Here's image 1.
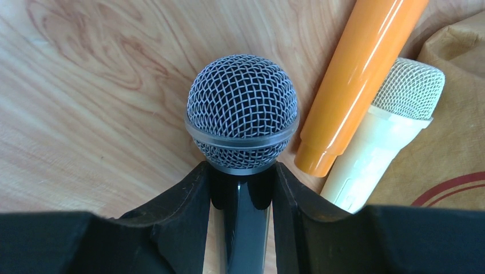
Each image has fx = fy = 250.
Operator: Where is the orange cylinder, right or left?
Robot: Right
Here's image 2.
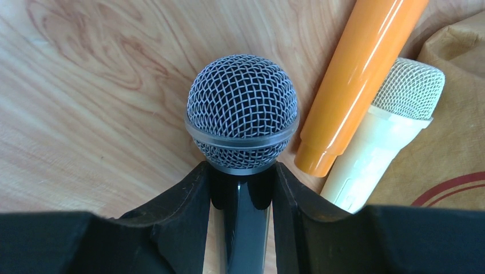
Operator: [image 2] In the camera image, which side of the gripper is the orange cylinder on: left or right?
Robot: Right
